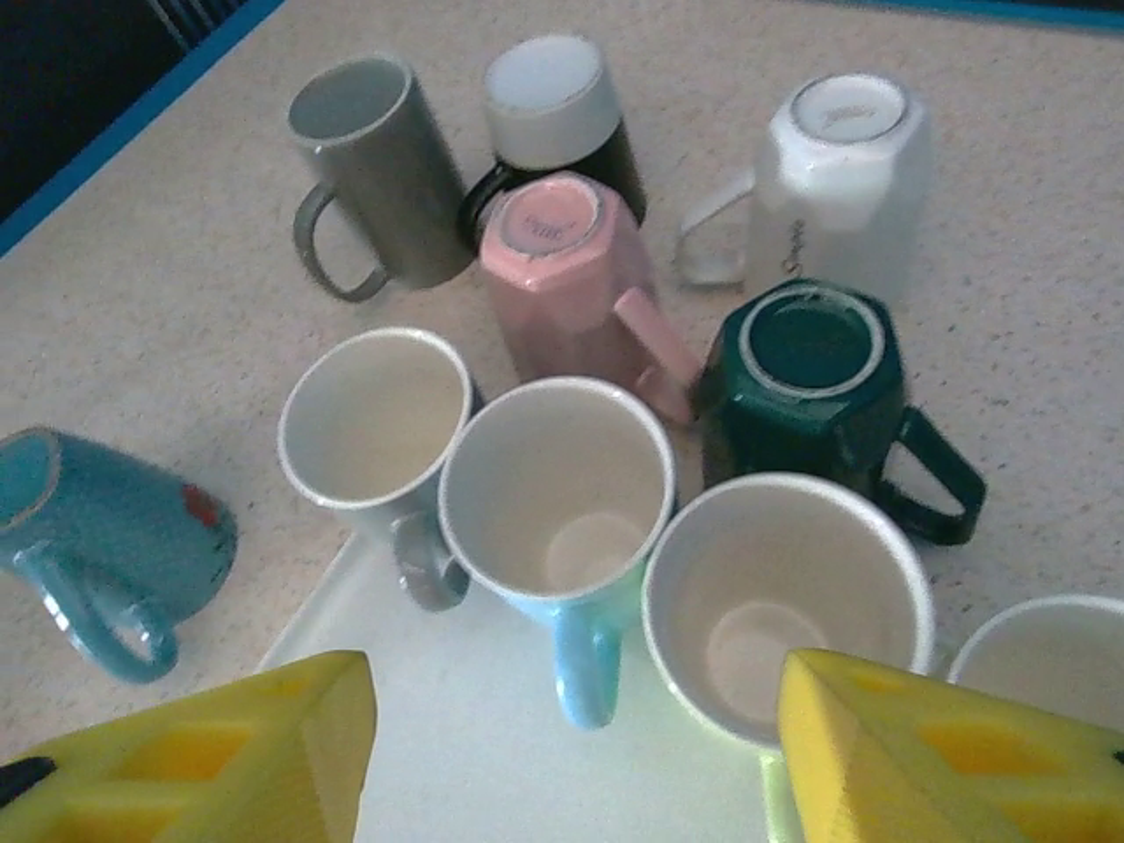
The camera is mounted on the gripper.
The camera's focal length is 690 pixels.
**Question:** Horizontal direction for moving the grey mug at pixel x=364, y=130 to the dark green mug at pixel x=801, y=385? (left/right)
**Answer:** right

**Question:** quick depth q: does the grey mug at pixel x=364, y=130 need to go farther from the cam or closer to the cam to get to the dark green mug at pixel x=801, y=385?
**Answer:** closer

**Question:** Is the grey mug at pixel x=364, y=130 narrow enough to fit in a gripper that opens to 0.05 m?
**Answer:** nope

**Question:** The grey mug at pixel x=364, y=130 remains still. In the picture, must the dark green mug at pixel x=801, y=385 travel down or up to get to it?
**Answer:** up

